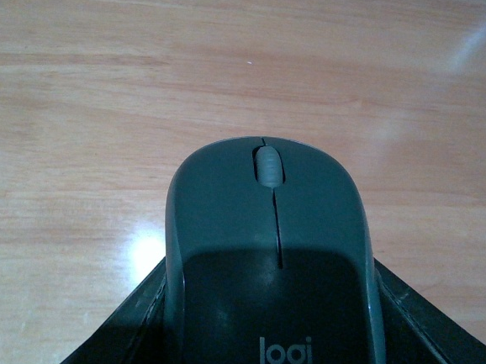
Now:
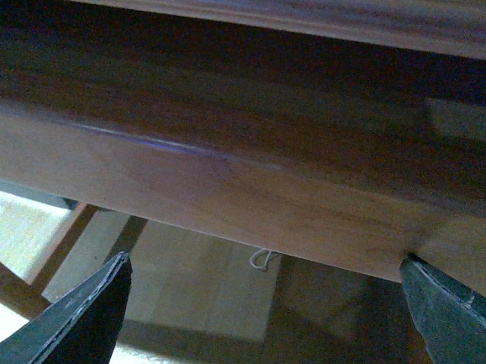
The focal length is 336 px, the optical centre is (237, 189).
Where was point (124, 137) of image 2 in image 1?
out of view
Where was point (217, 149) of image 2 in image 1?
out of view
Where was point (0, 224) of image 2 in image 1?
out of view
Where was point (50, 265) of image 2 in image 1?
out of view
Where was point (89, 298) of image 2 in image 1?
on the gripper
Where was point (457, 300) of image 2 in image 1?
on the gripper
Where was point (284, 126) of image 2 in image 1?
out of view
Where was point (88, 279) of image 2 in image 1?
on the gripper
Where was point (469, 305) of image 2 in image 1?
on the gripper
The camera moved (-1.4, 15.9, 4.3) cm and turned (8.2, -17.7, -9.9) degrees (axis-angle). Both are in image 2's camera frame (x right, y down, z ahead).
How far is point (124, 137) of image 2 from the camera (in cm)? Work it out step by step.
Same point in image 1: out of view, so can't triangulate
Depth ~ 9.4 cm
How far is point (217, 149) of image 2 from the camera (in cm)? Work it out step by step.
Same point in image 1: out of view, so can't triangulate
Depth ~ 8.9 cm
